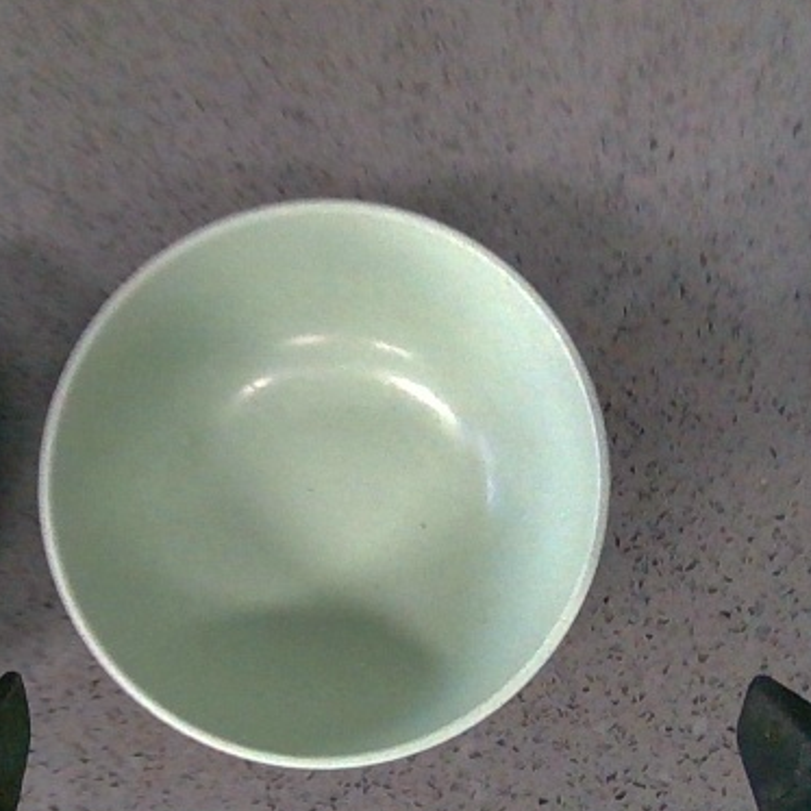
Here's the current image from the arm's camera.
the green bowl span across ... 129 mm.
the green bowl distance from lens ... 252 mm.
